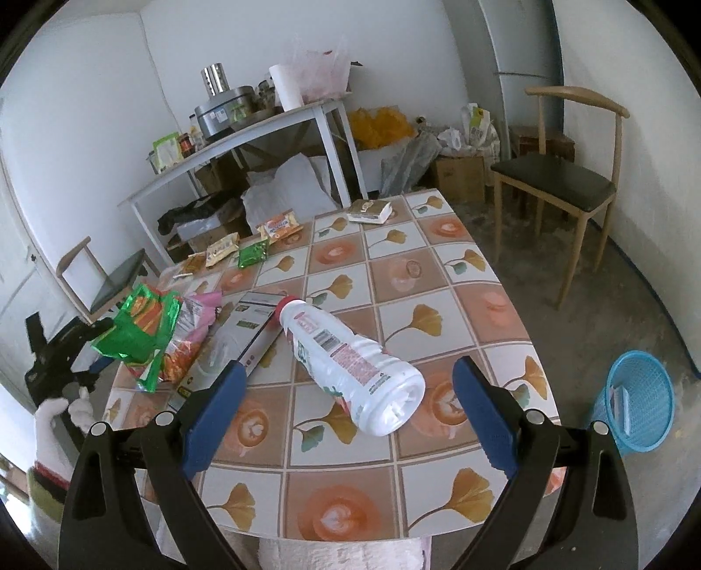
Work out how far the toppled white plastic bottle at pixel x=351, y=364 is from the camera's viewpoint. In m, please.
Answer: 0.204 metres.
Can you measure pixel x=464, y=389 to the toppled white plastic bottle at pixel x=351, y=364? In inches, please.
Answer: 4.7 inches.
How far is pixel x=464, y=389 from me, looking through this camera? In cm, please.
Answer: 9.4 centimetres.
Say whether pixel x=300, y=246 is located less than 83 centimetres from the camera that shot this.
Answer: Yep.
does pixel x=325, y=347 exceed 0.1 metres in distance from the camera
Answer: Yep.
